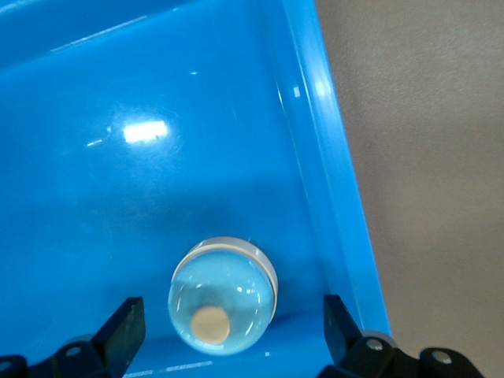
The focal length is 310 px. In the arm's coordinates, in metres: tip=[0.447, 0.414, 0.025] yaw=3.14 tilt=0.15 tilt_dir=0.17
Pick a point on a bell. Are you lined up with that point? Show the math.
Bell: at (223, 295)
Spot straight below the gripper: (233, 301)
Error right in the picture ≈ -0.003 m
Error up in the picture ≈ 0.007 m
Picture right, in the arm's axes = (cos(yaw), sin(yaw)) = (cos(3.14), sin(3.14)) = (-1.000, 0.002)
Picture up, in the arm's axes = (-sin(yaw), cos(yaw)) = (-0.002, -1.000)
Move = error right × picture right + error up × picture up = -0.003 × (-1.000, 0.002) + 0.007 × (-0.002, -1.000) = (0.003, -0.007) m
Target = tip + move = (0.447, 0.414) + (0.003, -0.007) = (0.450, 0.407) m
Length of the move = √(0.003² + (-0.007)²) = 0.008 m
Lined up (within 0.02 m)? 0.008 < 0.02, so yes
